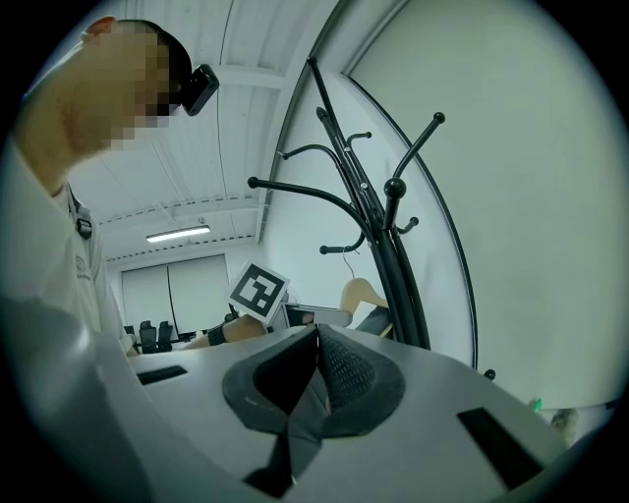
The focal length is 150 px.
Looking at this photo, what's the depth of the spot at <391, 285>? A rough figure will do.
approx. 22 cm

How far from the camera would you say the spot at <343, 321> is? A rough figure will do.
approx. 23 cm

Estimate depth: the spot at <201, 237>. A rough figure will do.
approx. 320 cm

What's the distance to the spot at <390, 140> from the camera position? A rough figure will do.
approx. 45 cm

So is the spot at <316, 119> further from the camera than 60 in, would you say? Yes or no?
no

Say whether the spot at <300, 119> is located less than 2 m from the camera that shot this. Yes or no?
yes

